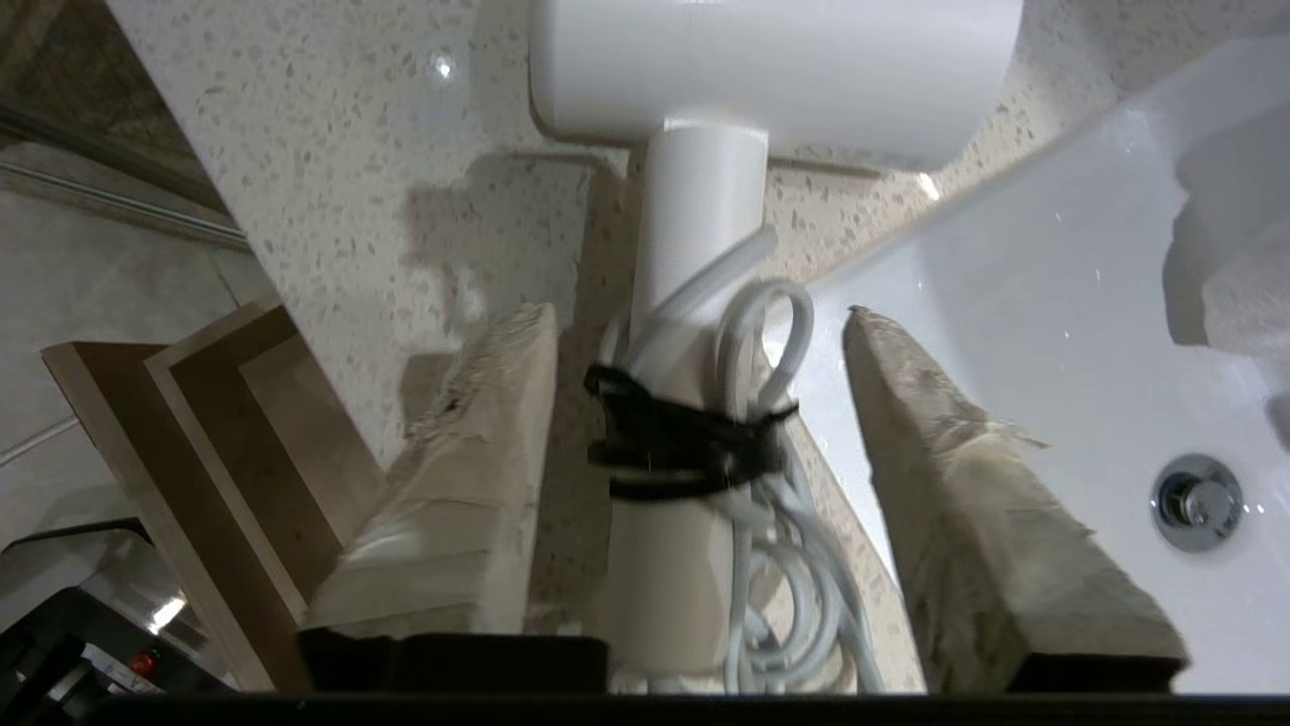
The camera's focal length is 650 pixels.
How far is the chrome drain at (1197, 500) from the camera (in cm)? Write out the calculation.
Physical size ≈ 6.0 cm
Edge pixels: (1161, 532), (1230, 474)
Size in pixels = sqrt((1230 - 1161)^2 + (532 - 474)^2) = 90 px
Distance from the camera = focal length * physical size / size in pixels = 650 * 6.0 / 90 = 43.3 cm
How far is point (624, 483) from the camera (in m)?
0.179
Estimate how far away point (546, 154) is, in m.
0.240
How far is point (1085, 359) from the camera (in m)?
0.403
